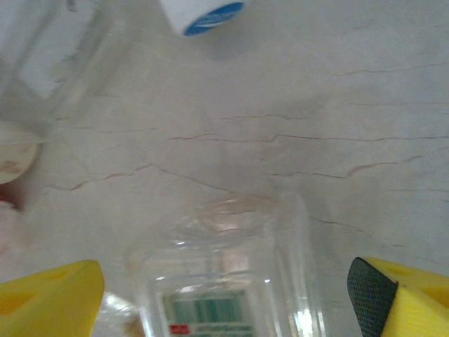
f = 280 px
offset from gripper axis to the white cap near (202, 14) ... left: 0.01 m; up: 0.08 m
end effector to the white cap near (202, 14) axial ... 0.04 m
